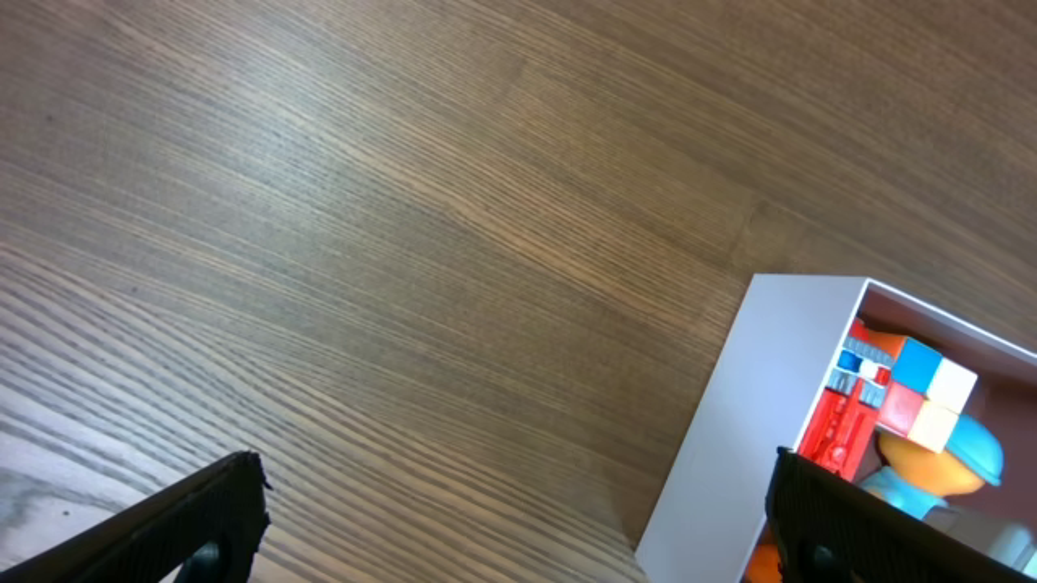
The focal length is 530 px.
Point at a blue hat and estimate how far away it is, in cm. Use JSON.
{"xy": [974, 446], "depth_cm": 29.4}
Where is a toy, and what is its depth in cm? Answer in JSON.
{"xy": [924, 476], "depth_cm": 30.6}
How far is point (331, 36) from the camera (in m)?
0.288
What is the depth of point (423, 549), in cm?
30.6
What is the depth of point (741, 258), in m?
0.321
